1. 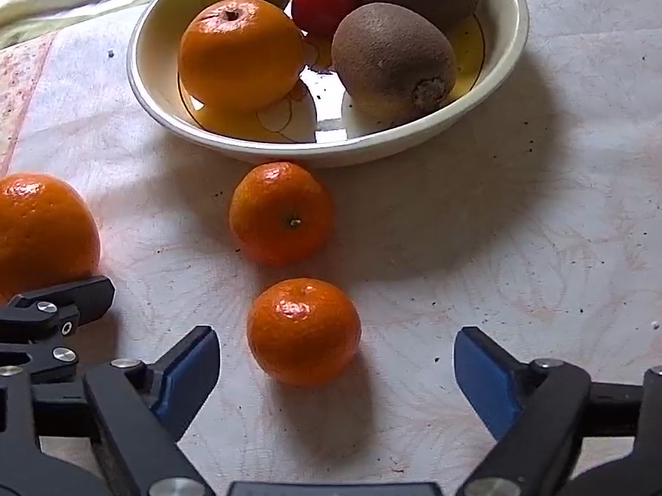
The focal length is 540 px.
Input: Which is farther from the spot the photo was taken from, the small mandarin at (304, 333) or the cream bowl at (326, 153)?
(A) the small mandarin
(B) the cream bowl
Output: B
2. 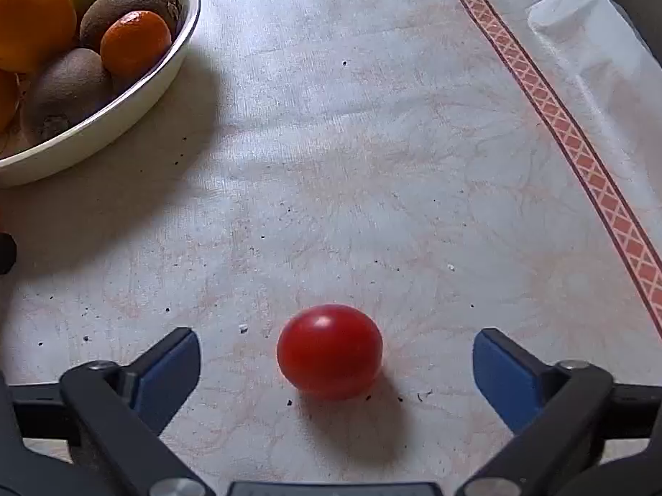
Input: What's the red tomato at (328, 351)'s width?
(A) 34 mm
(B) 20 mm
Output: A
